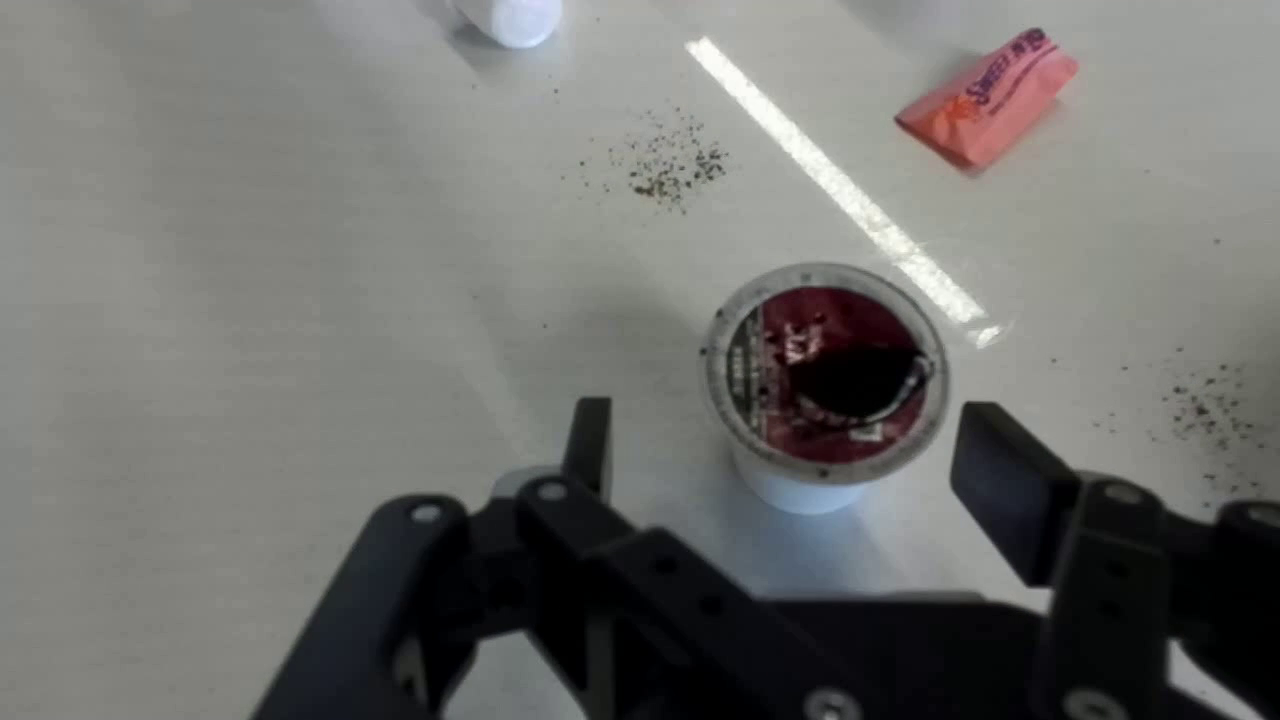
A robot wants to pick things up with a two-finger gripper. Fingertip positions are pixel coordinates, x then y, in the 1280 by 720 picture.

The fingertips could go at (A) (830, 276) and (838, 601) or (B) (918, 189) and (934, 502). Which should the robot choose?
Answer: A

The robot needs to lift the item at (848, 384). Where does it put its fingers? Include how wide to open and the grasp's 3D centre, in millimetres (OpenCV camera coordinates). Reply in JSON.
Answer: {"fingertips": [[664, 380], [965, 463]], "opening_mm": 73, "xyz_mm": [39, 14, 175]}

